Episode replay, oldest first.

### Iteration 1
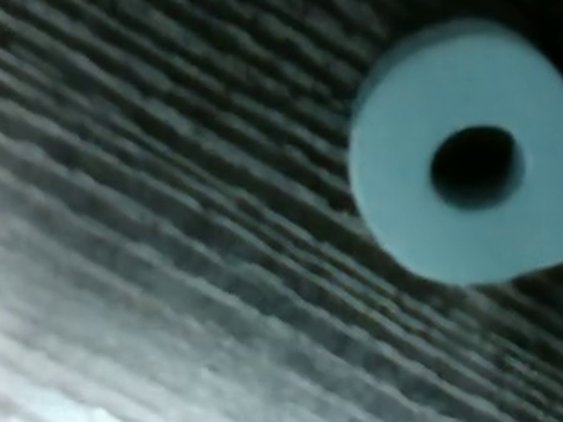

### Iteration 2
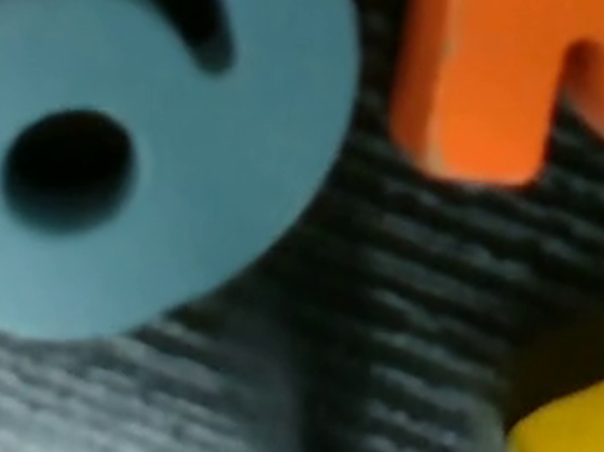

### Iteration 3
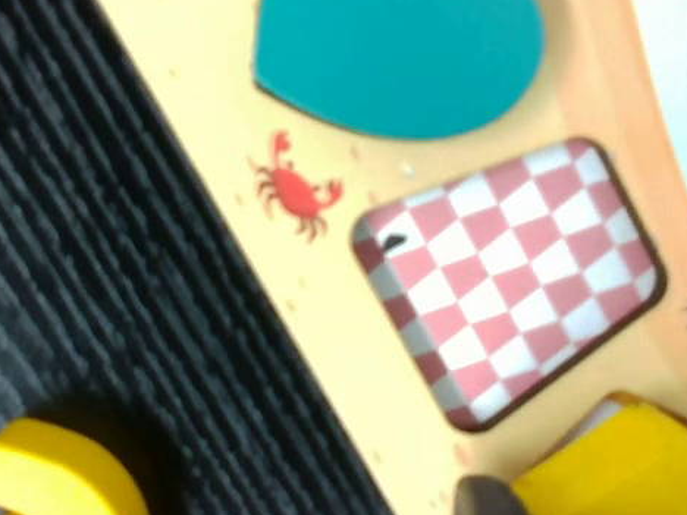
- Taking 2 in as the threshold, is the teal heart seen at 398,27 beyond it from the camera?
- Yes.
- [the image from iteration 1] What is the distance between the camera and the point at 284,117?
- ~5.1 in.
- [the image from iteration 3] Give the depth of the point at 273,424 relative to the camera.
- ~5.0 in.
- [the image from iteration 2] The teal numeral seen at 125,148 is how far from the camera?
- ~4.4 in.
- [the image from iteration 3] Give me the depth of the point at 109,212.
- ~4.8 in.
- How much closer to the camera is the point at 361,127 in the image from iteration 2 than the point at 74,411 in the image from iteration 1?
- 0.9 in.
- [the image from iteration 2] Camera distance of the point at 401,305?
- ~4.9 in.
